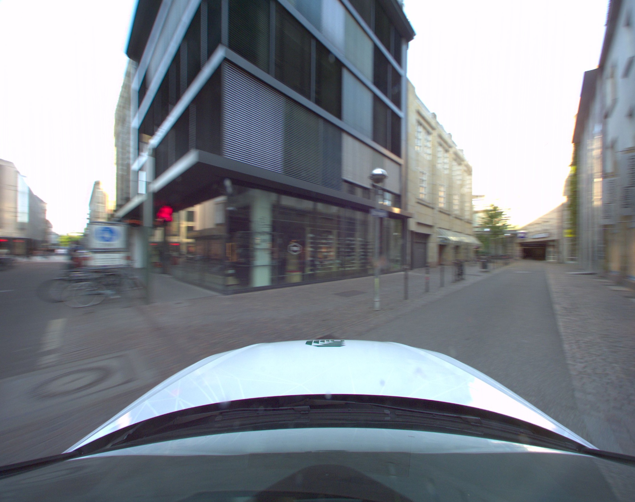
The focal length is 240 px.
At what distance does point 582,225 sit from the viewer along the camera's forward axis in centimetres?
2271

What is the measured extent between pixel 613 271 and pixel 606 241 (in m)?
1.91

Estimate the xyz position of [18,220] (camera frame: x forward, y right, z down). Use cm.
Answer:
(4513, -5765, -542)

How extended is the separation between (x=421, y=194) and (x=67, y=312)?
2210 cm

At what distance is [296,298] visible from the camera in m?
7.29

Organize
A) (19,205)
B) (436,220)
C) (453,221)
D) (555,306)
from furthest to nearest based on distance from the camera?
(19,205), (453,221), (436,220), (555,306)

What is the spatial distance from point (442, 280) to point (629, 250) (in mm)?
7782

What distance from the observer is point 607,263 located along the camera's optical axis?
13.4m

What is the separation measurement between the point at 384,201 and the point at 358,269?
15.1 ft

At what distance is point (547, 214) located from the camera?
35.1m

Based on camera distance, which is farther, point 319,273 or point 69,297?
point 319,273

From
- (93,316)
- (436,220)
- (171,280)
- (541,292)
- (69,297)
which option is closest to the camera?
(93,316)

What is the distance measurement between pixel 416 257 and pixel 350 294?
1483 cm

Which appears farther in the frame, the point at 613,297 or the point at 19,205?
the point at 19,205

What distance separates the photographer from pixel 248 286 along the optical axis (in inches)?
331

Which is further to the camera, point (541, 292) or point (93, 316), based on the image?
point (541, 292)

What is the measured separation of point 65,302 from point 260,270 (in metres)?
5.58

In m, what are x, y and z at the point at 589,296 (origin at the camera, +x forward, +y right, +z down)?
(7.56, 8.51, 1.49)

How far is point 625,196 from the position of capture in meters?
8.43

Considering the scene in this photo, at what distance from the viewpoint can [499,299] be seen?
7388mm

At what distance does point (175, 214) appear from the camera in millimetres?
11731

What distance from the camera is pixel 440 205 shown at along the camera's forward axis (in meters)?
23.7

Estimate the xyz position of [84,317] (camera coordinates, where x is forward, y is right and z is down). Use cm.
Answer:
(526, -527, 148)
